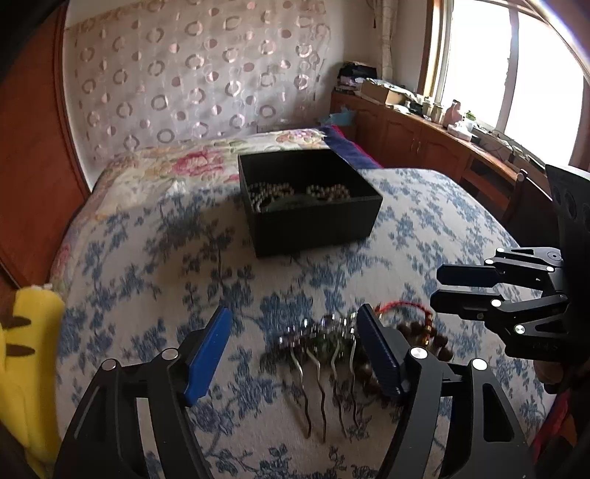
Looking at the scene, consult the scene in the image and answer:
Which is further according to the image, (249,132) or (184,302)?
(249,132)

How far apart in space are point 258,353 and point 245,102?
6.794ft

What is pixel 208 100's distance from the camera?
4.921 feet

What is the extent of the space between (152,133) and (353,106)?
1768 millimetres

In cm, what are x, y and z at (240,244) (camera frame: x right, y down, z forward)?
(-5.5, -0.6, 22.9)

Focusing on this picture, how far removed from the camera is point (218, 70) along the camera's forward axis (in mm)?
1339

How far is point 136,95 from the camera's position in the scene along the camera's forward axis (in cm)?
116.5

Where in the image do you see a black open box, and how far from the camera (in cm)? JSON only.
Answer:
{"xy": [312, 217], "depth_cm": 19.7}

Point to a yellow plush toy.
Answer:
(26, 354)

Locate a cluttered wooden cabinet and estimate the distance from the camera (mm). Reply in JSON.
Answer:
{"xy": [424, 125], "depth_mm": 1120}

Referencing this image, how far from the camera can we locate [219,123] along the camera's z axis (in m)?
1.70

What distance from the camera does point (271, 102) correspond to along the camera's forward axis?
1.72 metres

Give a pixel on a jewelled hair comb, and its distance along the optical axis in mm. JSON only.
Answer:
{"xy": [325, 354], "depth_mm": 152}

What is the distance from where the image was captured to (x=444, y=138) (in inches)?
40.40

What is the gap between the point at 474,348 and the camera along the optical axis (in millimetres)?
152

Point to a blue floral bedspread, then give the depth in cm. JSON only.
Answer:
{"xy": [155, 258], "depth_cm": 20.8}

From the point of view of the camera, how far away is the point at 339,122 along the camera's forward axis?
1635 mm

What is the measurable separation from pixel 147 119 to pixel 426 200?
2055mm

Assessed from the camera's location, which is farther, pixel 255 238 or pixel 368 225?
pixel 368 225

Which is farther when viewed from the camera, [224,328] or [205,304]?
[205,304]

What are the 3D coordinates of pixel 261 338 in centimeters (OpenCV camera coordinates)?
(-2.5, 6.6, 16.2)

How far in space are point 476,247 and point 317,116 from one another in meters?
2.15
